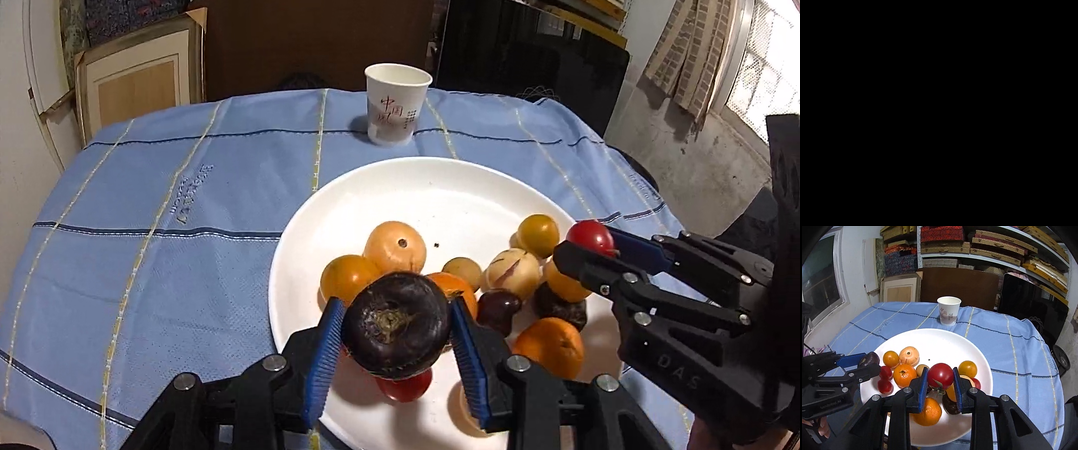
Q1. how much deeper in the frame is the orange mandarin at pixel (904, 378) than the red tomato at pixel (940, 376)
[A] 0.278 m
[B] 0.133 m
[C] 0.584 m
[D] 0.063 m
A1. D

Q2. For this image, determine the depth of the pale peach-coloured fruit at pixel (909, 355).
[A] 0.507 m
[B] 0.133 m
[C] 0.208 m
[D] 0.324 m
A2. C

Q3. what is distance of the spot at pixel (863, 401) to the camera
[A] 0.036 m
[B] 0.128 m
[C] 0.067 m
A3. B

Q4. Checking: how far is the orange mandarin at pixel (904, 378) from the red tomato at pixel (940, 376)?
[A] 0.061 m
[B] 0.092 m
A4. B

Q5. hey which is further back, the spot at pixel (1013, 273) or the spot at pixel (878, 314)
[A] the spot at pixel (1013, 273)
[B] the spot at pixel (878, 314)
A5. A

